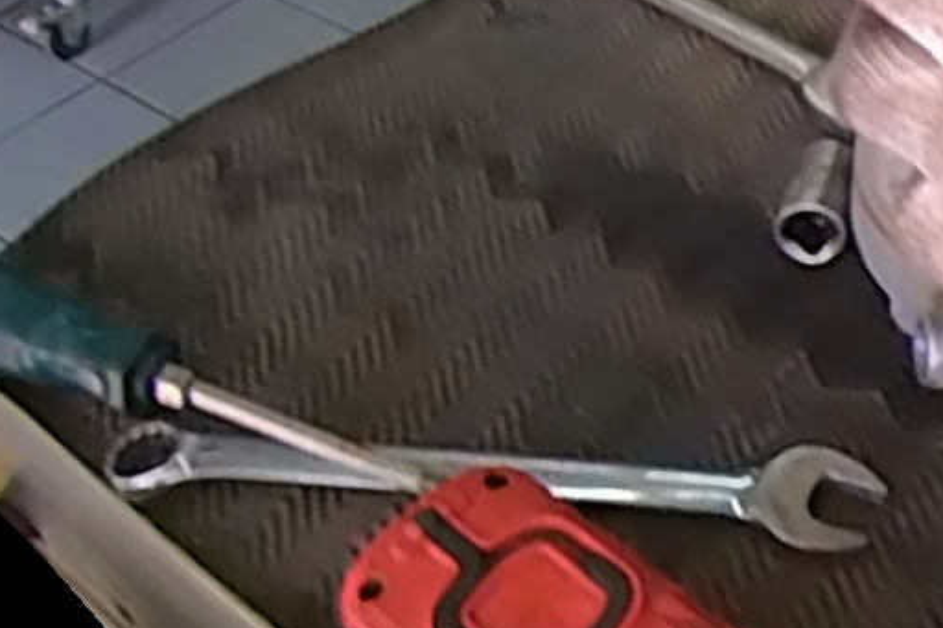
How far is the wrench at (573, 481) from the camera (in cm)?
37.0
